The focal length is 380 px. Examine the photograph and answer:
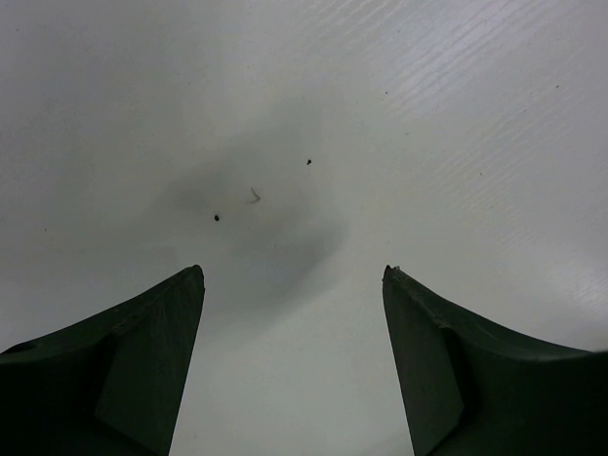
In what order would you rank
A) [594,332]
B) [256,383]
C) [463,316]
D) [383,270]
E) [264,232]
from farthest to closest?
1. [594,332]
2. [256,383]
3. [383,270]
4. [264,232]
5. [463,316]

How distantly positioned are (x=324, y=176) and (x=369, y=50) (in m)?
0.053

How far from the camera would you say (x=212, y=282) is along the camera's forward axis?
187mm

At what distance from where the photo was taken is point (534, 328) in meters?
0.270

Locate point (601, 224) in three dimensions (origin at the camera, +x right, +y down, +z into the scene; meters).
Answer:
(0.176, -0.002, 0.221)

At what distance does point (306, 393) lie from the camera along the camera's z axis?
10.10 inches

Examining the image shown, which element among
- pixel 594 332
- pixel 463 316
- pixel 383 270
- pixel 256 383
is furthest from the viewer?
pixel 594 332

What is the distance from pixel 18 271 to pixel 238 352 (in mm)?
115

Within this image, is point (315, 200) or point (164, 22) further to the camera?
point (315, 200)

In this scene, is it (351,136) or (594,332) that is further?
(594,332)

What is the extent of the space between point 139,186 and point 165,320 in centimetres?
6.4

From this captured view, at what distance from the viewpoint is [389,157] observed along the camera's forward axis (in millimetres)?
168

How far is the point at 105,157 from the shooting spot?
0.468 ft

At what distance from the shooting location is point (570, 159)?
18.9 centimetres

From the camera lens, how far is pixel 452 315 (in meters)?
0.093

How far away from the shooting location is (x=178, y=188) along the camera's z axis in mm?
156

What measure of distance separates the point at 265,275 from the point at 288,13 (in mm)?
116

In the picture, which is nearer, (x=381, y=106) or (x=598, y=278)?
(x=381, y=106)

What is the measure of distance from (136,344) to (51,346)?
0.067 feet

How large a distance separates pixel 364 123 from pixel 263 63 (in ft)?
0.154

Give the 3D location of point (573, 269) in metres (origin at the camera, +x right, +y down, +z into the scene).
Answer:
(0.173, 0.027, 0.241)

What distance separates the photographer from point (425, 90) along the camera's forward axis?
0.154m

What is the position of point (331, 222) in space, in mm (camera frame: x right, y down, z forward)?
(13, -3, 181)
